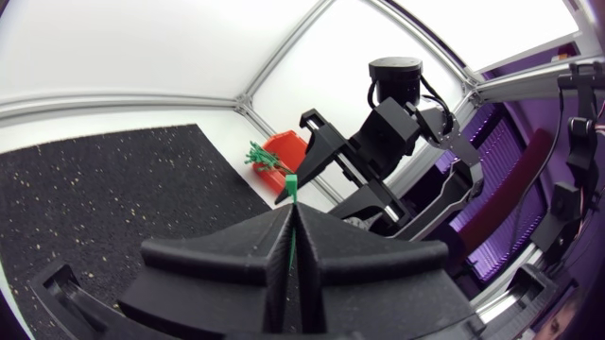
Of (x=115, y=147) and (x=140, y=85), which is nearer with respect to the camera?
(x=115, y=147)

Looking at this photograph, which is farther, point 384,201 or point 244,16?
point 244,16

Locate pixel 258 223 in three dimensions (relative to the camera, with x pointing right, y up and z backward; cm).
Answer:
(-1.2, -2.4, -7.1)

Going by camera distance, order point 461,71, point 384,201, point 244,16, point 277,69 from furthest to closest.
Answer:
point 277,69
point 461,71
point 244,16
point 384,201

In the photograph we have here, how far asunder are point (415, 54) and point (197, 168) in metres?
0.86

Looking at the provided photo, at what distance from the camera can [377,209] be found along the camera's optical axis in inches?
7.48

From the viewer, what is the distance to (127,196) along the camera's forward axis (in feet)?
0.90

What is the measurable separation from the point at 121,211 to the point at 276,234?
1.095ft

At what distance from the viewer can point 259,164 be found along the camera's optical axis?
61.7cm

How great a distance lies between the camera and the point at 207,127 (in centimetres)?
64.5

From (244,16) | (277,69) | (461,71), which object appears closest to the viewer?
(244,16)

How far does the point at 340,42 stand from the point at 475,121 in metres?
2.27

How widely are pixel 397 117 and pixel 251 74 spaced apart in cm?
80.5

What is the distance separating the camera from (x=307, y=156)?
206 millimetres

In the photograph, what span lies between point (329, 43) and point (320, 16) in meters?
0.14

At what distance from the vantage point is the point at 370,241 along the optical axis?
5.0 cm

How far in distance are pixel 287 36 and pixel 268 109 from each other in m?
0.33

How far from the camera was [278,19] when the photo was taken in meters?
0.68

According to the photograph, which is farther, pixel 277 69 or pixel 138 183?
pixel 277 69

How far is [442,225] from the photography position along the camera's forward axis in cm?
87.1

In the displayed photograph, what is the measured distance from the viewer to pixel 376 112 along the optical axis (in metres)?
0.18

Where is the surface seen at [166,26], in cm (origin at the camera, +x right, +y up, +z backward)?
(-30.2, 30.3, -37.8)

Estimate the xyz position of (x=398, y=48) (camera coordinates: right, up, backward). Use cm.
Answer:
(41.8, 42.3, -71.0)
